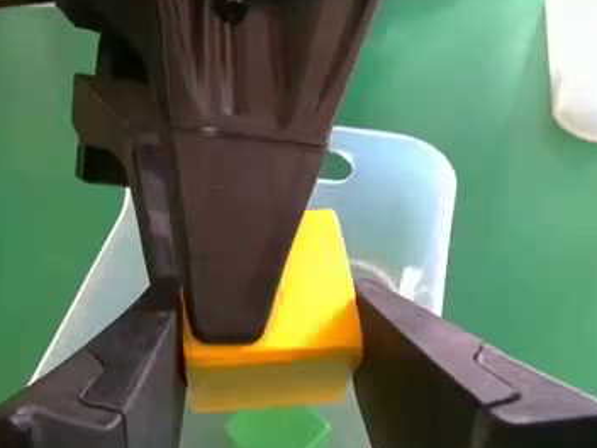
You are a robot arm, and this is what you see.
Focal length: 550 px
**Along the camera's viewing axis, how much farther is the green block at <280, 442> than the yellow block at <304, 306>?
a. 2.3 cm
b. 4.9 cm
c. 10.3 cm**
c

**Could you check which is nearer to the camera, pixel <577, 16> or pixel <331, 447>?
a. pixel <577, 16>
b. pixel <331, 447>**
b

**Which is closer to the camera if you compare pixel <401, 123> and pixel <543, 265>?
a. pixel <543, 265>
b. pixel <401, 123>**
a

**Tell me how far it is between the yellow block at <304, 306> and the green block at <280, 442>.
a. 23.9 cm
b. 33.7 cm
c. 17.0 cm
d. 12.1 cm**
d

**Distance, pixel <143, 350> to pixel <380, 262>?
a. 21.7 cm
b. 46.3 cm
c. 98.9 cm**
a

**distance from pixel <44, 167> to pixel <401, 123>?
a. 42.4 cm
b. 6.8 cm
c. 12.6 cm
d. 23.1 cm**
d

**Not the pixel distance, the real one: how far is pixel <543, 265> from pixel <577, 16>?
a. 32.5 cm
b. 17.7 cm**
b

